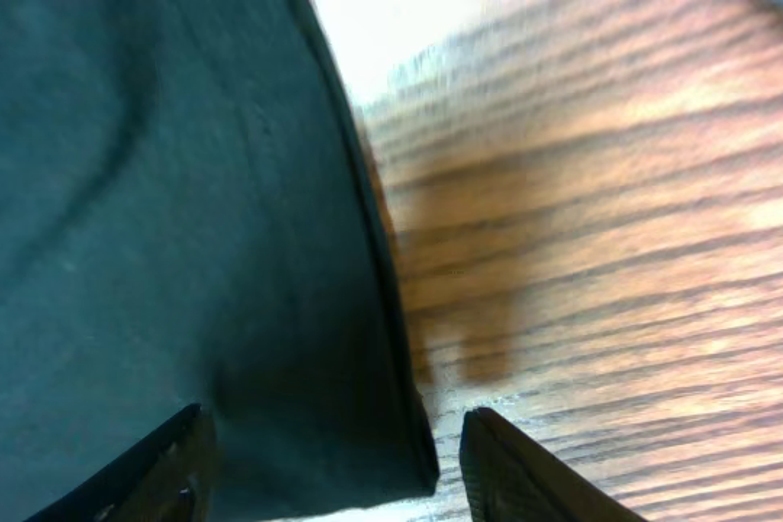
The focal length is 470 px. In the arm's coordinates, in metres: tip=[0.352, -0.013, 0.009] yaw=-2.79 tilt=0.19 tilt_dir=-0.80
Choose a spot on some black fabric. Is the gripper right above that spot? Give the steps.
Black fabric: pixel (132, 260)
Going straight down, the gripper lands at: (341, 390)
Gap right in the picture ≈ -0.048 m
Gap up in the picture ≈ 0.031 m
Picture right, in the arm's axes = (cos(yaw), sin(yaw)) = (cos(-2.79), sin(-2.79)) = (-0.939, -0.344)
Picture up, in the arm's axes = (-sin(yaw), cos(yaw)) = (0.344, -0.939)
Move = gap right · picture right + gap up · picture up = -0.048 · (-0.939, -0.344) + 0.031 · (0.344, -0.939) = (0.056, -0.013) m
New position = tip + move = (0.352, -0.013) + (0.056, -0.013) = (0.408, -0.026) m
Length of the move = √(0.056² + (-0.013)²) = 0.057 m
Lined up (within 0.02 m)? 0.057 ≥ 0.02, so no
